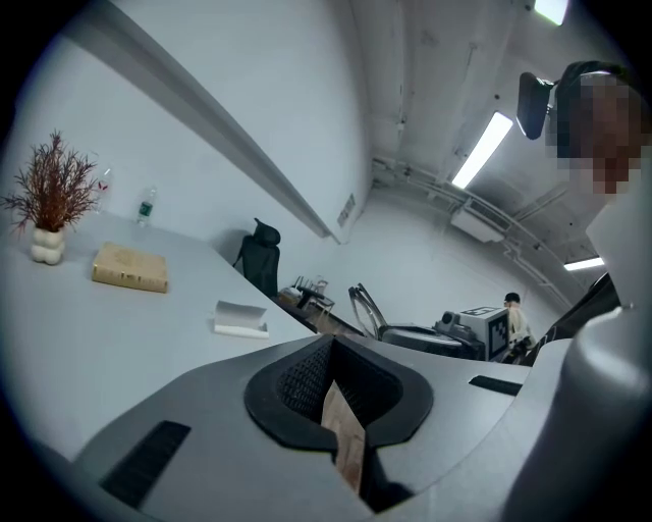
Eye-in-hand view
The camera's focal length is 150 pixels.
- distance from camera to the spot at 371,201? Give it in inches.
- 122.8 inches
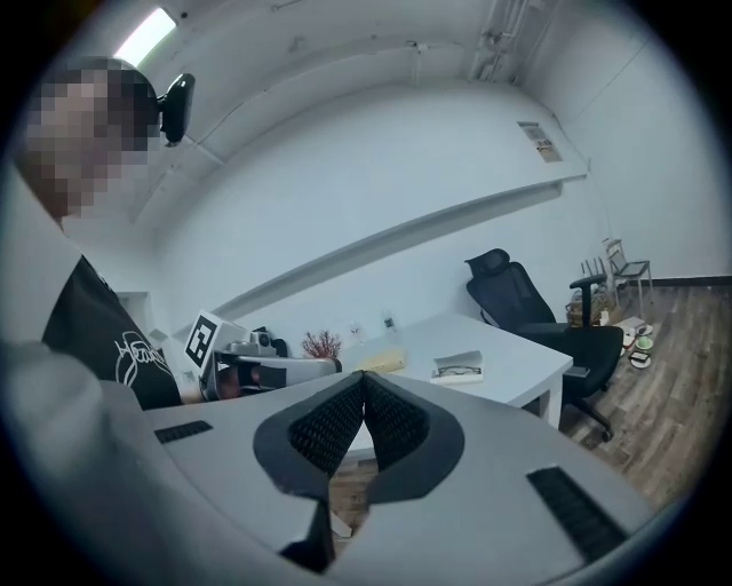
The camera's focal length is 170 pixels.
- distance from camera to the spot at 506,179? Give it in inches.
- 41.5 inches
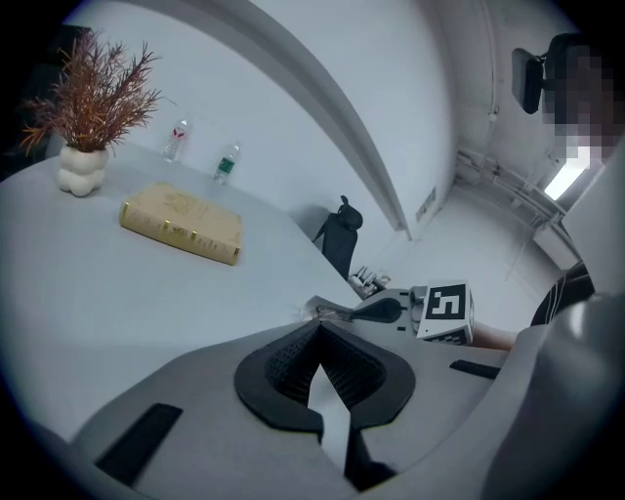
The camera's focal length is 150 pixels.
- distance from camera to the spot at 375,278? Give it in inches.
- 86.0 inches
